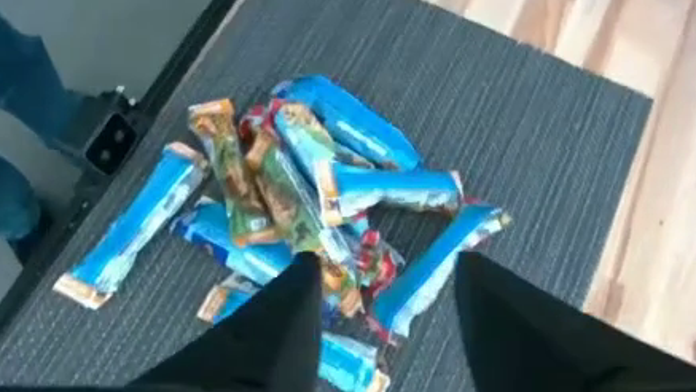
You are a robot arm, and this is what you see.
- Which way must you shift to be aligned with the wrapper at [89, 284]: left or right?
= left
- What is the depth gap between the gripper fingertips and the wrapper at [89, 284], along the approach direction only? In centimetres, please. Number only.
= 21.4
